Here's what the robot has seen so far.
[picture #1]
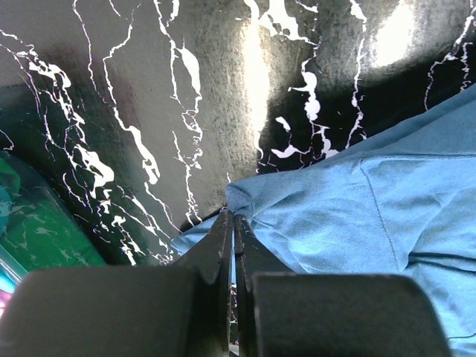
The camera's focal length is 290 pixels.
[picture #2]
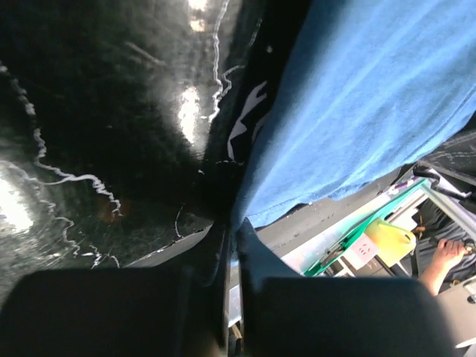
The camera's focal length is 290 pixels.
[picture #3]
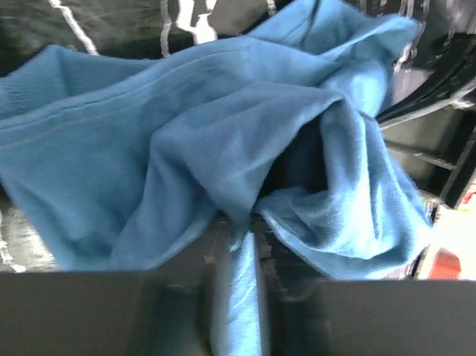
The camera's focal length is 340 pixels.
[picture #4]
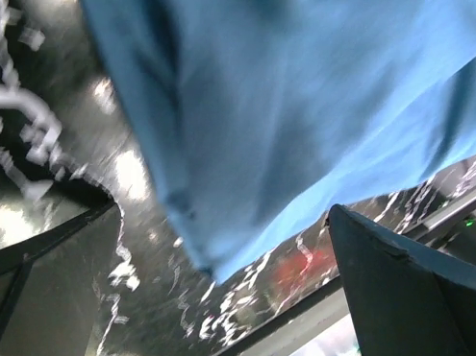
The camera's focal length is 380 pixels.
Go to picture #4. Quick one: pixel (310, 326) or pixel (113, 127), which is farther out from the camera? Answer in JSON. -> {"answer": "pixel (310, 326)"}
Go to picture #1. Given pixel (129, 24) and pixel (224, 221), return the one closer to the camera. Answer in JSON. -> {"answer": "pixel (224, 221)"}
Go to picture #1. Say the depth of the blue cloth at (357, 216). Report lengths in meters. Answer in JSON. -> {"answer_m": 0.202}
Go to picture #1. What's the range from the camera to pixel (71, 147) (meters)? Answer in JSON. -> {"answer_m": 0.240}
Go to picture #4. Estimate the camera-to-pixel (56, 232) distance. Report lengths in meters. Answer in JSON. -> {"answer_m": 0.106}
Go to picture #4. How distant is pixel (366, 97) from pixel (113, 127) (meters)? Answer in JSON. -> {"answer_m": 0.086}
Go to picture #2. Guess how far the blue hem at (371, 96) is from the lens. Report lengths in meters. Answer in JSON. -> {"answer_m": 0.119}
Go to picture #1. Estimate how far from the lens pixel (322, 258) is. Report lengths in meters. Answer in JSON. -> {"answer_m": 0.225}
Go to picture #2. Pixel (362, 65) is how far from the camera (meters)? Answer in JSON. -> {"answer_m": 0.098}
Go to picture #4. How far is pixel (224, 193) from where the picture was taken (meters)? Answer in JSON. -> {"answer_m": 0.134}
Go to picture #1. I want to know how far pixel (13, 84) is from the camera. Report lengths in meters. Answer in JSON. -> {"answer_m": 0.216}
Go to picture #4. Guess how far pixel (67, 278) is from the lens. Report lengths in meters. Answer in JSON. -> {"answer_m": 0.106}
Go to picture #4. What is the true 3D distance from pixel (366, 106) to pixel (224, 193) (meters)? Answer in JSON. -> {"answer_m": 0.057}
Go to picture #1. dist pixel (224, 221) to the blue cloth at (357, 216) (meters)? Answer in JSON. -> {"answer_m": 0.116}
